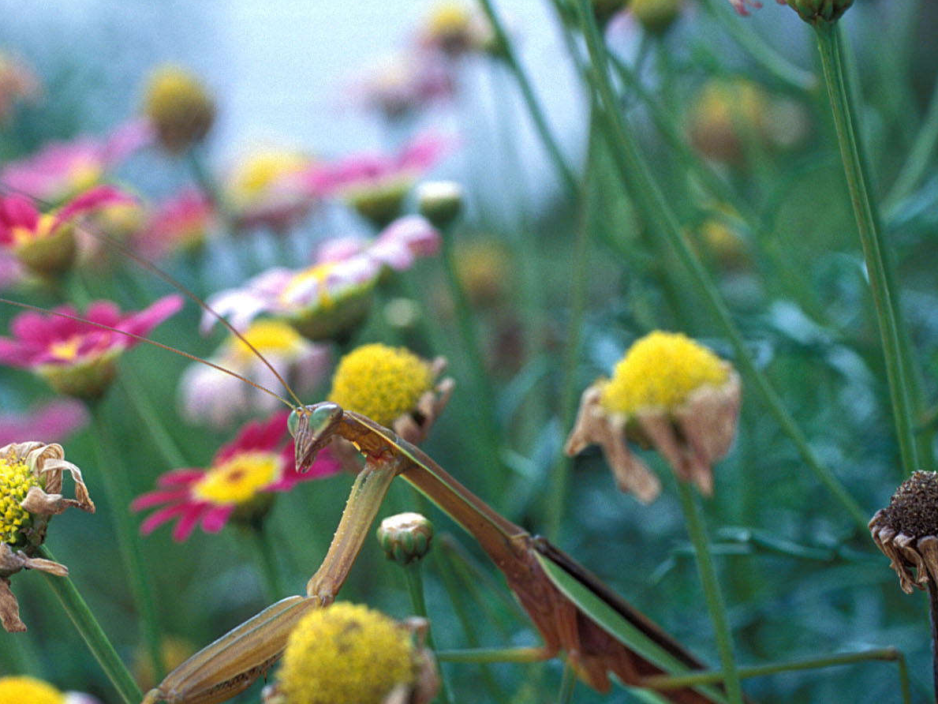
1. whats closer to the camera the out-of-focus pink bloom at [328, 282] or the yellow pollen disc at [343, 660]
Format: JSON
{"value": "yellow pollen disc"}
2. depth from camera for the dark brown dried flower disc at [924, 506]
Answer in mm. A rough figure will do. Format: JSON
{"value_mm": 134}
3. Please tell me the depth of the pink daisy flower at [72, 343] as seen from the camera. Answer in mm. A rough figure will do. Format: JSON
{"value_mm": 196}
